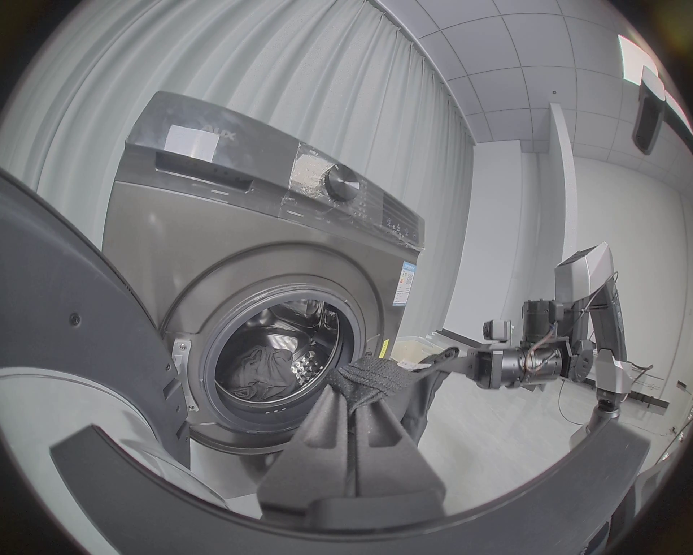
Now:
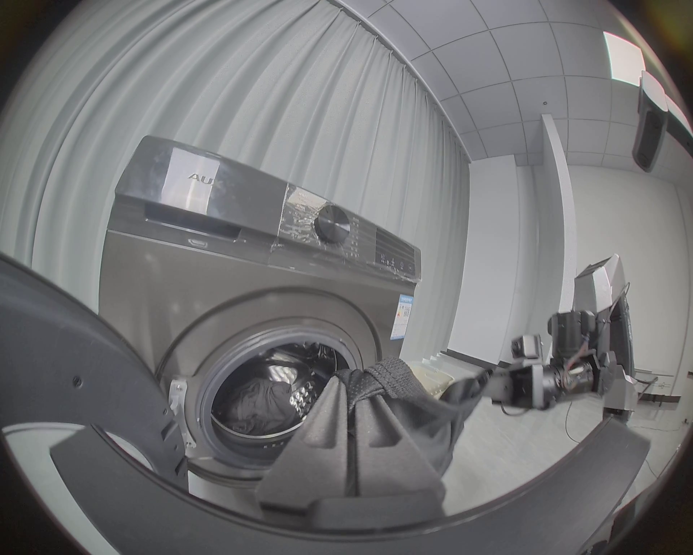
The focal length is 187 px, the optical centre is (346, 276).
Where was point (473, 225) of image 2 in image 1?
[474, 207]
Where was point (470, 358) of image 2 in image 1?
[463, 339]
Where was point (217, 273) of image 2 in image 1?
[227, 223]
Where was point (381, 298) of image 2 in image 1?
[386, 263]
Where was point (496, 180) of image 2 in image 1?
[500, 164]
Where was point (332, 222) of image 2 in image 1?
[342, 180]
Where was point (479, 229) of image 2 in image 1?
[480, 211]
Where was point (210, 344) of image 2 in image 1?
[217, 299]
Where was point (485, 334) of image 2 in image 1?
[480, 315]
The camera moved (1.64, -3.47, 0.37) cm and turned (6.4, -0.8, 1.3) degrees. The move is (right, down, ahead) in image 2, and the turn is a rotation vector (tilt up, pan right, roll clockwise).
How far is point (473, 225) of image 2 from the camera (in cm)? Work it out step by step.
Match in image 1: (474, 207)
Lens distortion: too large to triangulate
Estimated depth ≈ 225.4 cm
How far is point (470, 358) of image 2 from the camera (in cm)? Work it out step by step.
Match in image 1: (463, 339)
Lens distortion: too large to triangulate
Estimated depth ≈ 198.3 cm
